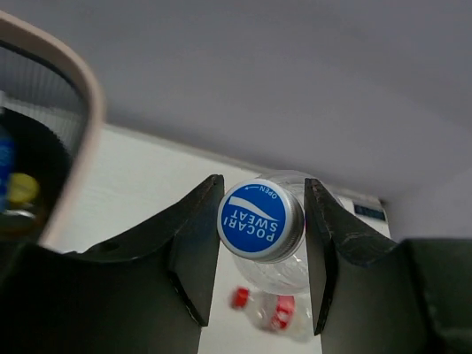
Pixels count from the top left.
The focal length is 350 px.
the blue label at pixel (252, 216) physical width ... 0.9 inches
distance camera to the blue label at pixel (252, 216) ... 4.7 inches
